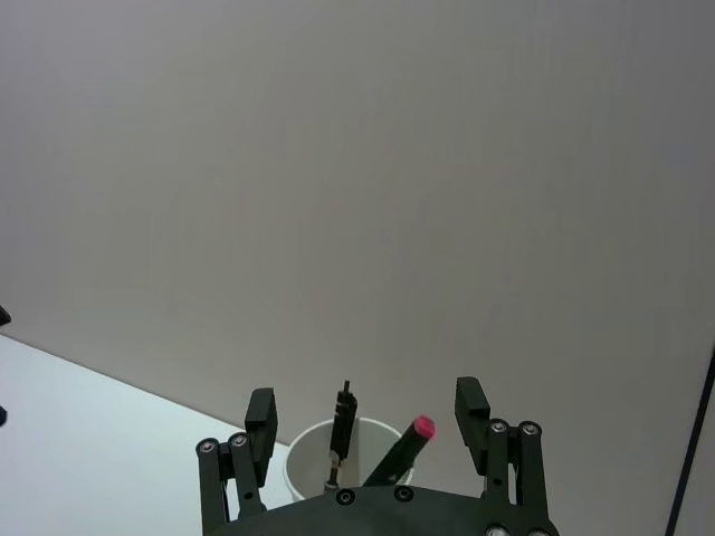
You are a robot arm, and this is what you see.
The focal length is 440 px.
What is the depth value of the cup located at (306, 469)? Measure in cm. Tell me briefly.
The z-distance from the camera to the cup located at (306, 469) is 31.9 centimetres.

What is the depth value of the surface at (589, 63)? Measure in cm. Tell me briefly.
The z-distance from the camera to the surface at (589, 63) is 24.2 centimetres.

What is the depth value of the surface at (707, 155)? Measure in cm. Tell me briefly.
The z-distance from the camera to the surface at (707, 155) is 22.9 centimetres.

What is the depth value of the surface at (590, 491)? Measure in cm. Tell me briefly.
The z-distance from the camera to the surface at (590, 491) is 31.8 centimetres.

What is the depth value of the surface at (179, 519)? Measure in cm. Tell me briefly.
The z-distance from the camera to the surface at (179, 519) is 39.2 centimetres.

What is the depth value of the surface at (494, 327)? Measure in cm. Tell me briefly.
The z-distance from the camera to the surface at (494, 327) is 31.6 centimetres.

